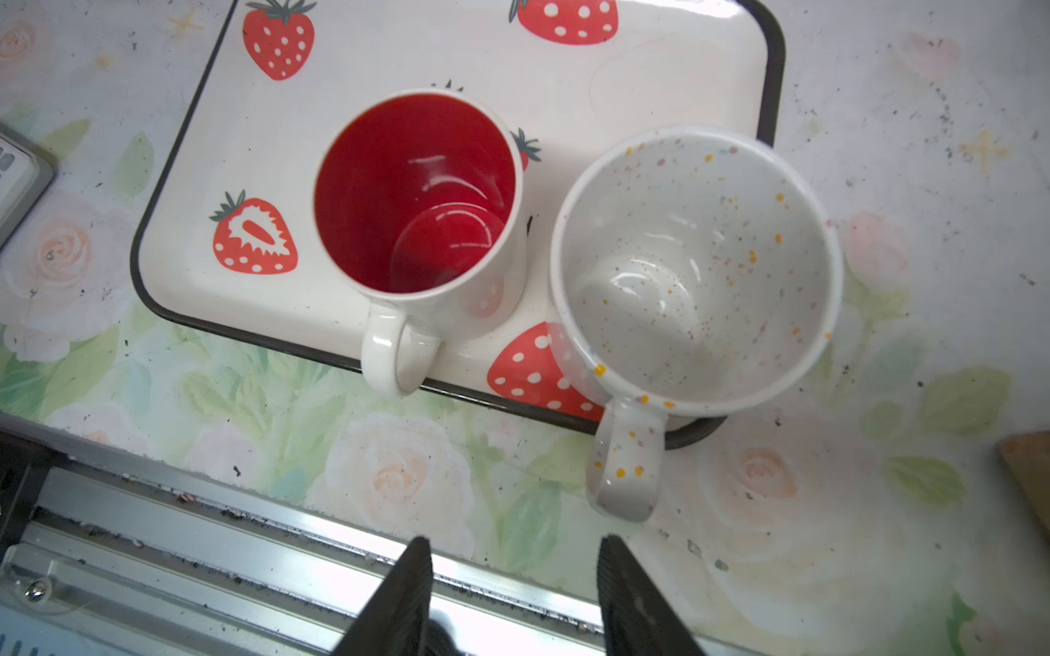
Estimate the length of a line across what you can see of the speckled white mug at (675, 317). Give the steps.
True size ≈ 8.3 cm
Opposite edges: (566, 198), (755, 405)
Size in pixels = √((755 - 566)² + (405 - 198)²) = 280 px
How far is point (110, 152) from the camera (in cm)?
25.5
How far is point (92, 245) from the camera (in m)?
0.24
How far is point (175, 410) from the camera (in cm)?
22.2
